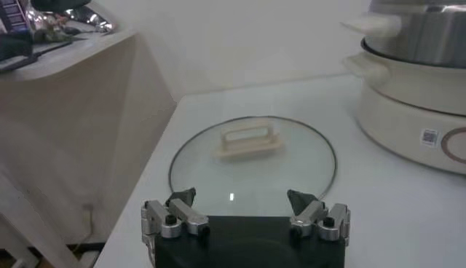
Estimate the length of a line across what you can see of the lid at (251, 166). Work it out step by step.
Actual size ≈ 27.5 cm
Edges: (171, 166), (336, 166)
Size in the image = 336 − 171 = 165 px
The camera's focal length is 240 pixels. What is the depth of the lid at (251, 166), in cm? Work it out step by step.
Depth = focal length × actual size ÷ size in the image = 240 × 27.5 ÷ 165 = 40.0 cm
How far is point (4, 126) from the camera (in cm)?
78.6
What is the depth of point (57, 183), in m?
0.919
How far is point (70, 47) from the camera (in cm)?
42.8
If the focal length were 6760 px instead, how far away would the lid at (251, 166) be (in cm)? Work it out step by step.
Depth = focal length × actual size ÷ size in the image = 6760 × 27.5 ÷ 165 = 1126.7 cm
